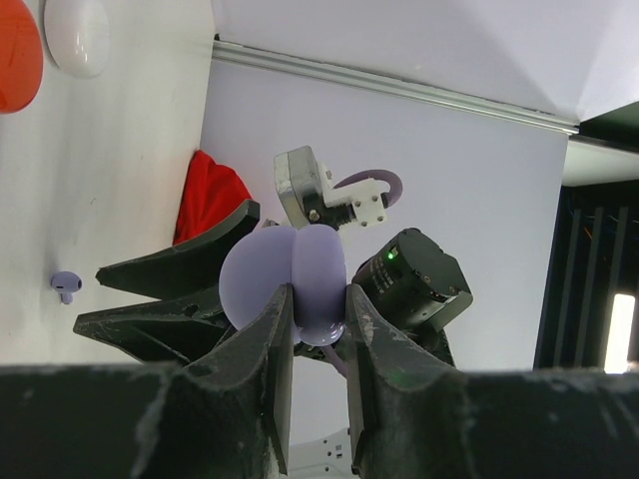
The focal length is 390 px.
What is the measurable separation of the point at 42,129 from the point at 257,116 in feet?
2.264

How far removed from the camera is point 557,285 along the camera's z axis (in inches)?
90.49

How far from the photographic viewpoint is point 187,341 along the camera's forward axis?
24.0cm

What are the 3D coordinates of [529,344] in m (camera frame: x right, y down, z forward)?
(0.550, 0.286, 1.042)

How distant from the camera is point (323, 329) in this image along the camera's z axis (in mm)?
140

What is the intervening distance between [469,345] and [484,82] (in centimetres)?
64.6

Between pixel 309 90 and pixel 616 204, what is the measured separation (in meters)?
1.989

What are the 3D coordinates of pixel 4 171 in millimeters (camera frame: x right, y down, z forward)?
(-153, -32, 184)

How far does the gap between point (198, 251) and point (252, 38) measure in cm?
70.8

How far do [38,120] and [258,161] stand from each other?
0.675m

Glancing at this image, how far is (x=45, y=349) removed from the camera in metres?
0.247

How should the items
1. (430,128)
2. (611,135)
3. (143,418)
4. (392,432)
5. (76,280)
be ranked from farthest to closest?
(611,135)
(430,128)
(76,280)
(392,432)
(143,418)

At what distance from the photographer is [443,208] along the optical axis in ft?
3.177

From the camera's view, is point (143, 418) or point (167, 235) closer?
point (143, 418)

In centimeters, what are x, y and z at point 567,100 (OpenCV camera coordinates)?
(56.9, -32.6, 90.6)

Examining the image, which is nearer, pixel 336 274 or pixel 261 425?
pixel 261 425

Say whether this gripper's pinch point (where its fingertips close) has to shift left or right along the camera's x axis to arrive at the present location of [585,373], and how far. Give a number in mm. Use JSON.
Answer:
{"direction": "right", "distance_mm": 26}

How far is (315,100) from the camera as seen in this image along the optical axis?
0.891 m

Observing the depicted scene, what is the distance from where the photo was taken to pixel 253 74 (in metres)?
0.863

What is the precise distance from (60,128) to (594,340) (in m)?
2.569

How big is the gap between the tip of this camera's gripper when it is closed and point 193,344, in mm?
130

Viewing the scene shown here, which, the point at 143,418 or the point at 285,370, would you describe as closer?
the point at 143,418

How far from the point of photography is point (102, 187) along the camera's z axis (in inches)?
12.13

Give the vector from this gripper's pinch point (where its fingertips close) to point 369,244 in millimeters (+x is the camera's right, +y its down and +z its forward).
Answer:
(108, -4, 785)

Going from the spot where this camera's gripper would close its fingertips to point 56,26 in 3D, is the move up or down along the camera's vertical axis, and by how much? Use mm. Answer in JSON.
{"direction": "up", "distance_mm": 129}

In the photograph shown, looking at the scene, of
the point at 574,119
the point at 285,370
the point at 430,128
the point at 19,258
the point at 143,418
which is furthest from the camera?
the point at 574,119

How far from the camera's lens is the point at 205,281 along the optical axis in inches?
10.90
